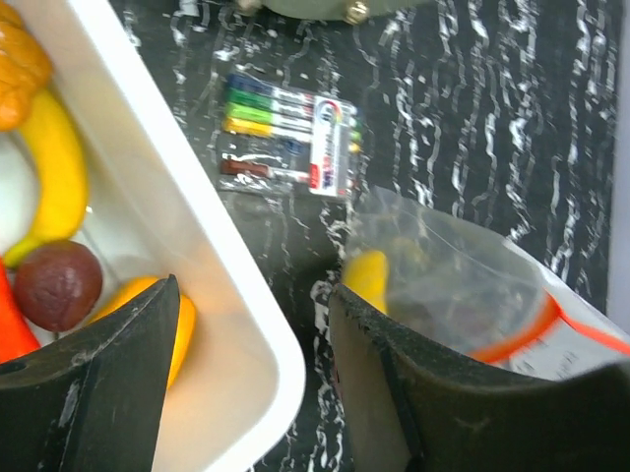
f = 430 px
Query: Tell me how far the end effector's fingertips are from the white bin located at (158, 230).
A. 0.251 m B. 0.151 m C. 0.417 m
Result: B
